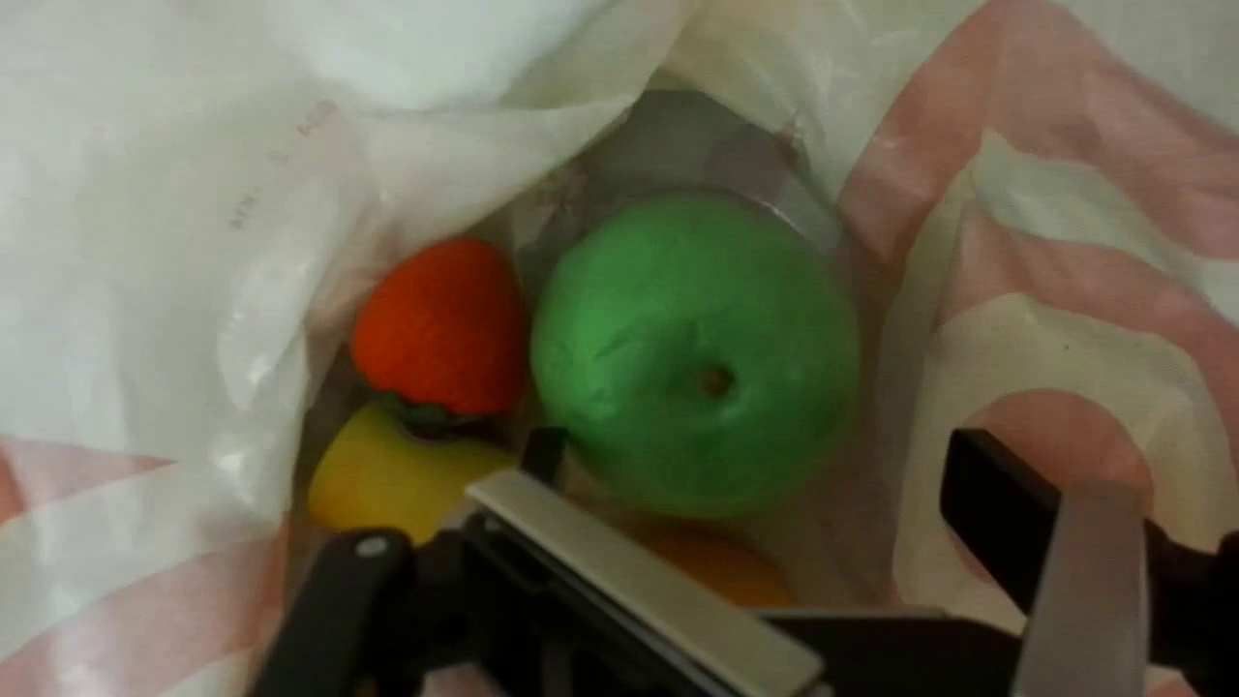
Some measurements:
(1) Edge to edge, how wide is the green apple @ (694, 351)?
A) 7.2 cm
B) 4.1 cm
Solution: A)
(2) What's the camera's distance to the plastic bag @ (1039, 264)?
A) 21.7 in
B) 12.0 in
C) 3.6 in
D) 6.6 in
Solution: D)
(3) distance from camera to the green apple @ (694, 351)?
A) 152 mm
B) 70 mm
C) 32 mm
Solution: A)
